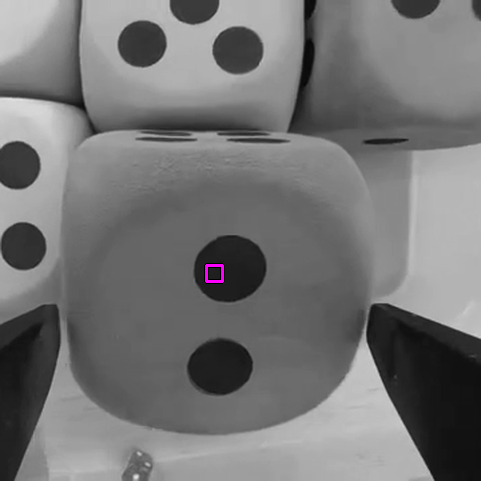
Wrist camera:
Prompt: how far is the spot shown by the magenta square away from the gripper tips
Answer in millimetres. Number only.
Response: 16

